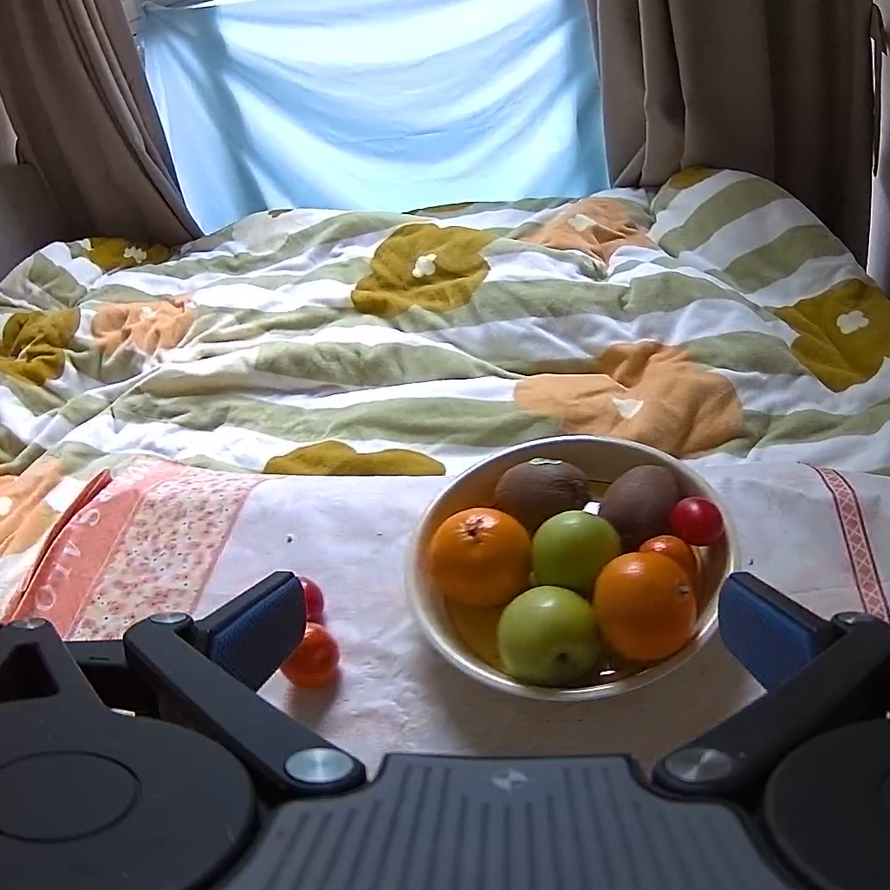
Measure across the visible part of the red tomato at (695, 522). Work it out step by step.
Actual span ≈ 3.3 cm
Opposite edges: (669, 522), (724, 522)
Apparent span = 724 − 669 = 55 px
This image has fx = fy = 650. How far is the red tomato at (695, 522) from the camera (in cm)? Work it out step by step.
Depth = focal length × actual span / apparent span = 650 × 3.3 / 55 = 39.0 cm
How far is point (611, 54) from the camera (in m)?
1.139
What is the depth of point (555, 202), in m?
1.350
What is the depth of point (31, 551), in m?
0.727
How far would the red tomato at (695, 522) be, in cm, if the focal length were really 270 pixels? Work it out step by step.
Depth = focal length × actual span / apparent span = 270 × 3.3 / 55 = 16.2 cm
